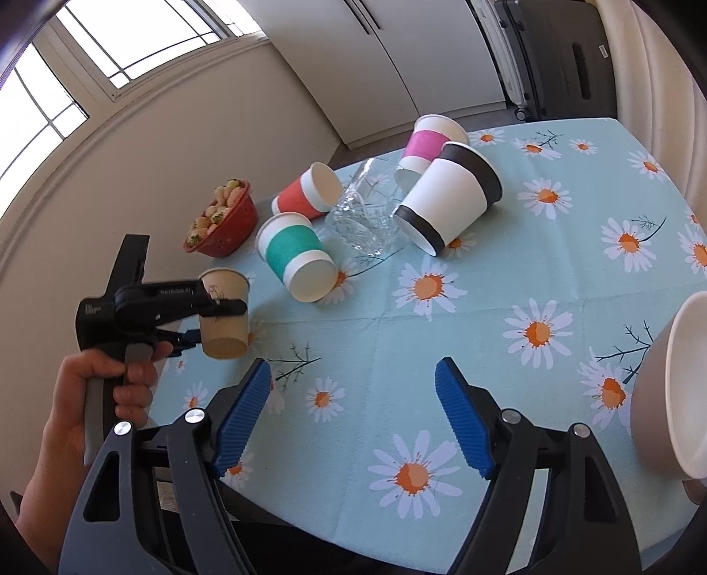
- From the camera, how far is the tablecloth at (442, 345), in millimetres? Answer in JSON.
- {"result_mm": 198}
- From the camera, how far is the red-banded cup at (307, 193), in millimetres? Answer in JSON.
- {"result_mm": 340}
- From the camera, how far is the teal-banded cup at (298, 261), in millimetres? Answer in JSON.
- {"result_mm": 257}
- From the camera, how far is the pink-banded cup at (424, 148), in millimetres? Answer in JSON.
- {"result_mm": 257}
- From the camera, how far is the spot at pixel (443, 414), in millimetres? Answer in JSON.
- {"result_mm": 168}
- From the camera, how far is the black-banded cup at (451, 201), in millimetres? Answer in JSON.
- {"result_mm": 206}
